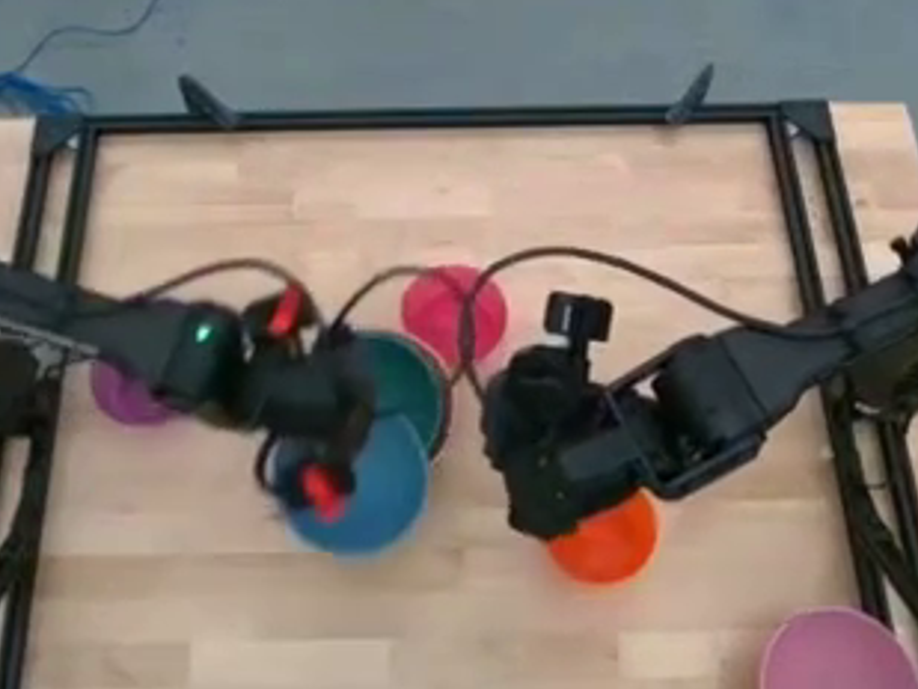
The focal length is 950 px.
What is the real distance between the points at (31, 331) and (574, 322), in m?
0.386
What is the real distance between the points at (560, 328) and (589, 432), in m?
0.116
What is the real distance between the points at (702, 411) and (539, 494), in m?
0.113
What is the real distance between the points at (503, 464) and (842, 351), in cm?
23.4
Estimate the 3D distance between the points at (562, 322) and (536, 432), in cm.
8.7
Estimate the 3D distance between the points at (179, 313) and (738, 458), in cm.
38.1
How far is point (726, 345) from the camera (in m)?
0.577
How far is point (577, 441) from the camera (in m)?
0.594
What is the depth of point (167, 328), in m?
0.658
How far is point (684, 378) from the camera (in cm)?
57.1
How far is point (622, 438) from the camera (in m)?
0.590
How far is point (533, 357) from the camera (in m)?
0.728
